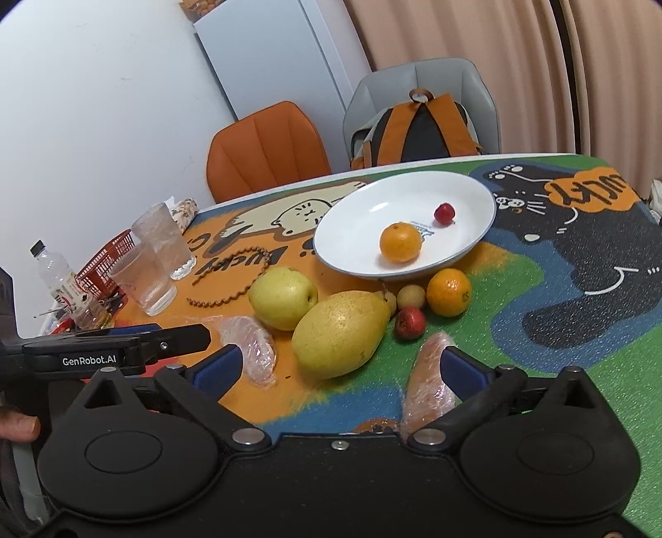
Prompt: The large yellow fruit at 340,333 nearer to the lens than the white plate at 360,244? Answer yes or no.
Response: yes

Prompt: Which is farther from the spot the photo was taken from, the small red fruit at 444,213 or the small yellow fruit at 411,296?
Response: the small red fruit

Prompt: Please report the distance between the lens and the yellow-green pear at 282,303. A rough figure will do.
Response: 28 cm

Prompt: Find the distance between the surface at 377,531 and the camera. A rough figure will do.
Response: 3 cm

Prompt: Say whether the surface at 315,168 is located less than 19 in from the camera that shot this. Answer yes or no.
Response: no

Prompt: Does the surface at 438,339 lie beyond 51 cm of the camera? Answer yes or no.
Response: no

